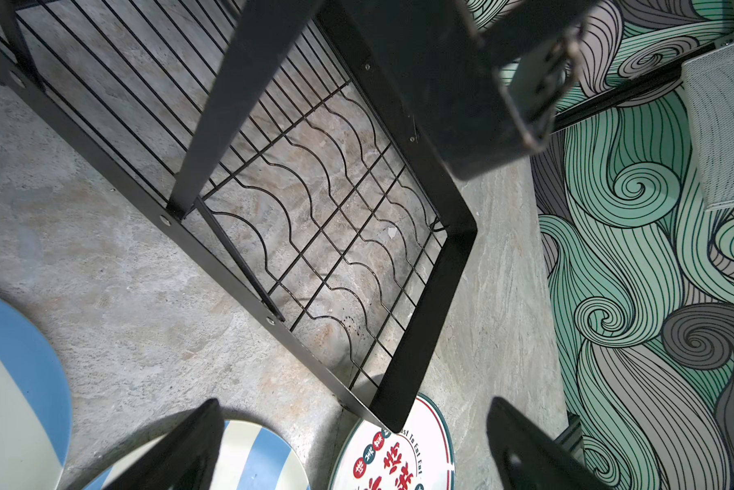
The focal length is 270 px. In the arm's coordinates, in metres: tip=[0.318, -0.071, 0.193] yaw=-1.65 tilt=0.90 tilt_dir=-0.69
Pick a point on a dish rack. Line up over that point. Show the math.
Dish rack: at (326, 223)
Where the gripper would land: (232, 351)
Gap right in the image ≈ 0.078 m
Gap up in the image ≈ 0.119 m
Image right, in the arm's axes = (cos(yaw), sin(yaw)) = (cos(-1.65), sin(-1.65)) = (-0.079, -0.997)
Image up, in the arm's axes = (-sin(yaw), cos(yaw)) = (0.997, -0.079)
Move = gap right × image right + gap up × image up = 0.078 × (-0.079, -0.997) + 0.119 × (0.997, -0.079) = (0.112, -0.087) m
Target = tip + move = (0.318, -0.071) + (0.112, -0.087) = (0.430, -0.158) m
Length of the move = √(0.112² + (-0.087)²) = 0.142 m
Lined up already (within 0.02 m)? 0.142 ≥ 0.02, so no
